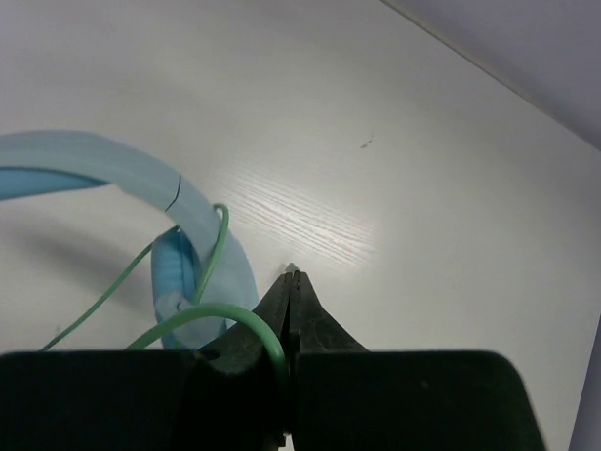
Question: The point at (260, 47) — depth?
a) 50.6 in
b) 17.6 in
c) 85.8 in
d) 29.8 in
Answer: b

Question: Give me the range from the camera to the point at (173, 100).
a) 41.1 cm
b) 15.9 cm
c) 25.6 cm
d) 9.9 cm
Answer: a

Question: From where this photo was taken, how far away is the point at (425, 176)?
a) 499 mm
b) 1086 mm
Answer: a

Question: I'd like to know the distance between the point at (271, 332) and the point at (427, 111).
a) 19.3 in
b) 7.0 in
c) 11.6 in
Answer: a

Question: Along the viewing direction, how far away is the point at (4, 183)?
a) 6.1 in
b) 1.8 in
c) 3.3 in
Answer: a

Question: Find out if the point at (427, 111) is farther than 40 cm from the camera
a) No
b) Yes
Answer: b

